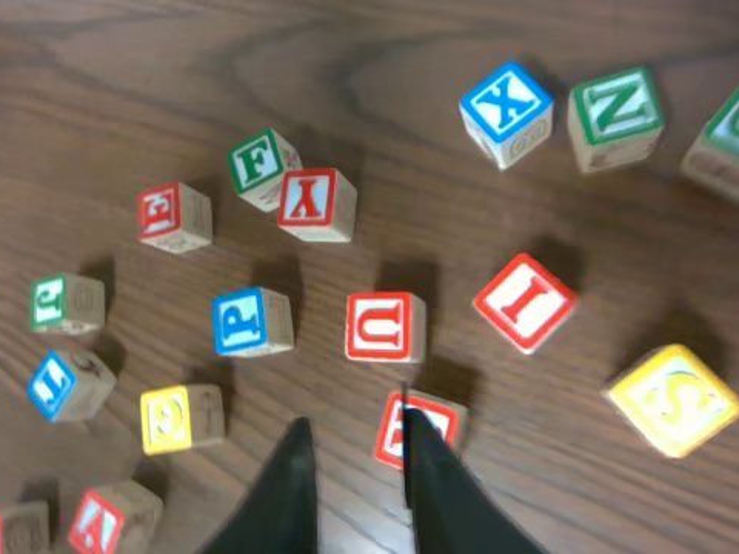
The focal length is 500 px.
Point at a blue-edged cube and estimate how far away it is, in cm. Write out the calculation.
Location: (507, 106)
Opposite edges: (481, 83), (534, 145)
Apparent size = √((534 − 481)² + (145 − 83)²) = 82 px
Real size ≈ 3.8 cm
Depth = focal length × real size / apparent size = 500 × 3.8 / 82 = 23.2 cm
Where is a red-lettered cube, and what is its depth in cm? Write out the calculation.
Location: (524, 302)
Opposite edges: (496, 275), (555, 330)
Apparent size = √((555 − 496)² + (330 − 275)²) = 81 px
Real size ≈ 3.1 cm
Depth = focal length × real size / apparent size = 500 × 3.1 / 81 = 19.1 cm
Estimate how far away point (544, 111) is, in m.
0.215
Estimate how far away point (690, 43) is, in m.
0.227
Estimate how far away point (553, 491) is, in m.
0.212
